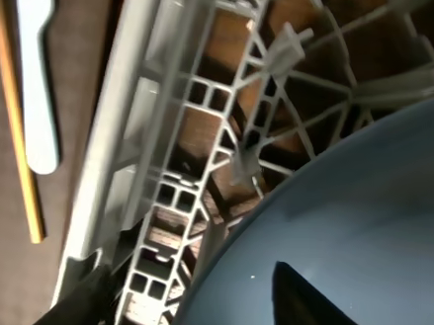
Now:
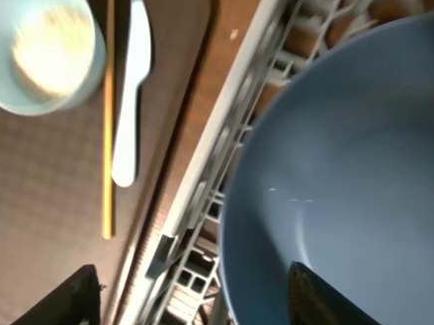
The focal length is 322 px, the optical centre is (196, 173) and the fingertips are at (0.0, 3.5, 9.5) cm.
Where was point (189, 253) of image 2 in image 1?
[140, 252]
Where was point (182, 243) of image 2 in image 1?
[124, 243]
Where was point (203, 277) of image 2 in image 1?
[161, 280]
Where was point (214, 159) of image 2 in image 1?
[143, 129]
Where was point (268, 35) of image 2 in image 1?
out of view
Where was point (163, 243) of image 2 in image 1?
[76, 264]
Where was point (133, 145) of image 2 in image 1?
[48, 117]
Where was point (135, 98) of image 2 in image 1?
[40, 51]
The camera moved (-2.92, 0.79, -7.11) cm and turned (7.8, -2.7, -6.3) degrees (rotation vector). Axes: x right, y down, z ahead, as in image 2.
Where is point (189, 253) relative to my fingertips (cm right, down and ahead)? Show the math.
Same point in image 1: (140, 252)
Lens distortion: small
Without the rotation = (140, 252) rotated by (-7.8, 2.7, 6.3) degrees = (142, 293)
Parallax in x = 142 - 189 = -47 px
Pixels from centre = 142 - 196 = -54 px
Depth = (focal length * move right - pixels from centre * move ahead) / parallax = (322 * (-2.92) - (-54) * (-7.11)) / (-47) = (-940.24 - 383.94) / (-47) = -1324.18 / (-47) = 28.2 cm
Right of the camera = (x - centre x) * depth / focal length = (189 - 196) * 28.2 / 322 = -0.6 cm
Down from the camera = (y - centre y) * depth / focal length = (253 - 173) * 28.2 / 322 = 7.0 cm
From the fingertips = (right, down, depth) - fingertips = (-0.6, 7.0, 28.2) - (0.0, 3.5, 9.5) = (-0.6, 3.5, 18.7) cm
Would closing now pinch that exact spot? no
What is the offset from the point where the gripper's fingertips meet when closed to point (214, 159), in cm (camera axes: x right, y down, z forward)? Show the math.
Same point in image 1: (143, 129)
Lens distortion: small
Without the rotation = (143, 129) rotated by (-7.8, 2.7, 6.3) degrees = (162, 169)
Parallax in x = 162 - 214 = -52 px
Pixels from centre = 162 - 196 = -34 px
Depth = (focal length * move right - pixels from centre * move ahead) / parallax = (322 * (-2.92) - (-34) * (-7.11)) / (-52) = (-940.24 - 241.74) / (-52) = -1181.98 / (-52) = 22.7 cm
Right of the camera = (x - centre x) * depth / focal length = (214 - 196) * 22.7 / 322 = 1.3 cm
Down from the camera = (y - centre y) * depth / focal length = (159 - 173) * 22.7 / 322 = -1.0 cm
From the fingertips = (right, down, depth) - fingertips = (1.3, -1.0, 22.7) - (0.0, 3.5, 9.5) = (1.3, -4.5, 13.2) cm
Would closing now pinch that exact spot? no
